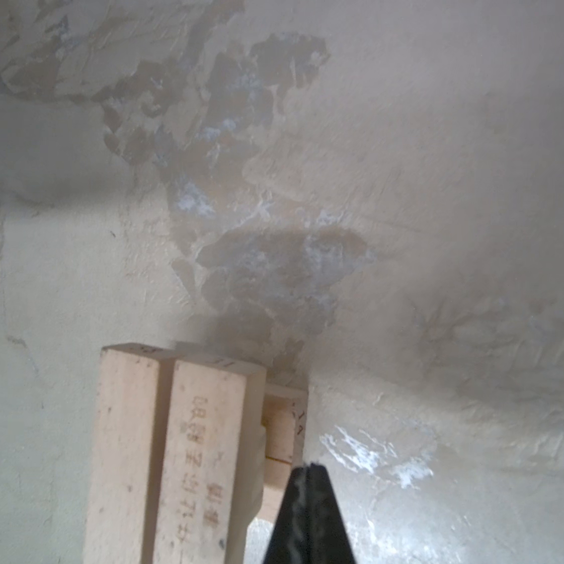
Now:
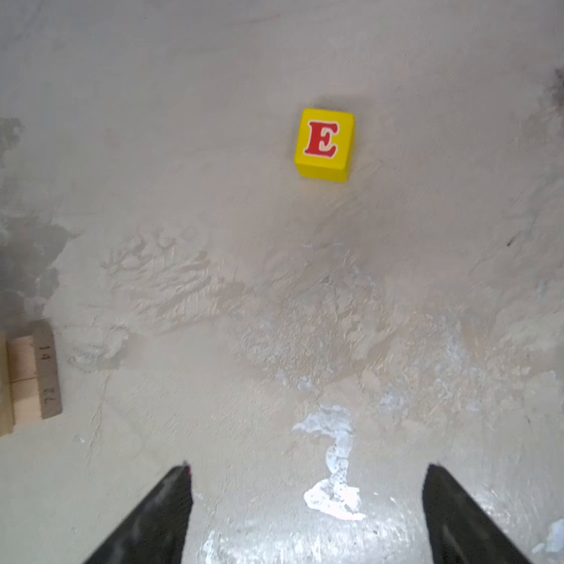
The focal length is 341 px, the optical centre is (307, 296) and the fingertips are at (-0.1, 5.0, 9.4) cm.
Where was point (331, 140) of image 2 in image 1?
out of view
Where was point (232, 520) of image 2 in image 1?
out of view
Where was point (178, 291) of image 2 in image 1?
[554, 415]
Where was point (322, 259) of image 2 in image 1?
out of view
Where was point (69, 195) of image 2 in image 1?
[386, 189]
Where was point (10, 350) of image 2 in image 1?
[270, 415]
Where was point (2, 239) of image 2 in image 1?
[258, 223]
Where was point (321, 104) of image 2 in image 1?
out of view
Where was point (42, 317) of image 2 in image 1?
[296, 360]
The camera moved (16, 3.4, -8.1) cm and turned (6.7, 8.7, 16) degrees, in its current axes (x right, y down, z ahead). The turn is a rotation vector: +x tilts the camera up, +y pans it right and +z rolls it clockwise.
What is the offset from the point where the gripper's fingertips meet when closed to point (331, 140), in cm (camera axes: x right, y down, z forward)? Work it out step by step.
Match in image 1: out of view, so can't triangulate
Depth ~ 18.0 cm
Right of the camera ~ 1.2 cm
Down from the camera ~ -7.7 cm
Offset = (right, down, depth) - fingertips = (1.2, -7.7, 18.0) - (-0.1, 5.0, 9.4) = (1.3, -12.7, 8.6) cm
Between the fingers? no
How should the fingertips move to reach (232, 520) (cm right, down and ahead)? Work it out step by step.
Match in image 1: out of view, so can't triangulate
Depth ~ 19.9 cm
Right of the camera ~ -4.4 cm
Down from the camera ~ 12.3 cm
Offset = (right, down, depth) - fingertips = (-4.4, 12.3, 19.9) - (-0.1, 5.0, 9.4) = (-4.3, 7.3, 10.5) cm
Between the fingers? no
